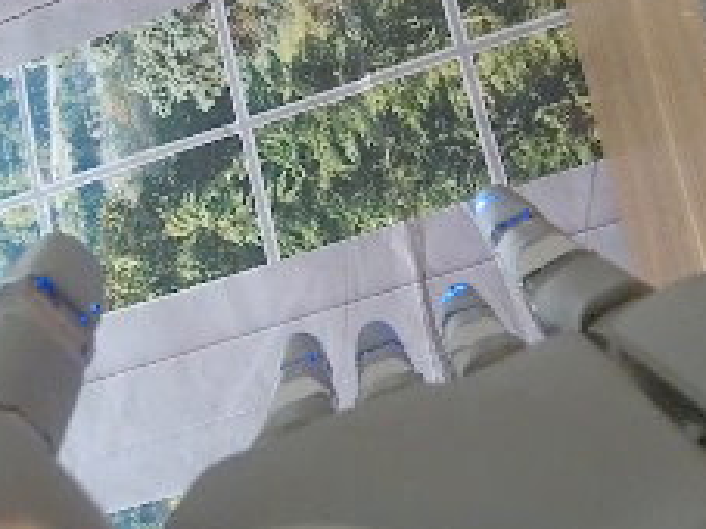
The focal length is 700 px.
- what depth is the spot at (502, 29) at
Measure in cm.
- 57.4 cm
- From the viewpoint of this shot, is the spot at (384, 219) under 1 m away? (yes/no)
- Yes
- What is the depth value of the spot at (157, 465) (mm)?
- 590 mm
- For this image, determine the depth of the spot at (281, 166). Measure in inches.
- 23.5 in
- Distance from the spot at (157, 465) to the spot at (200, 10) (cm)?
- 36.5 cm
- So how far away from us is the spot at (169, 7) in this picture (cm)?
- 62.7 cm
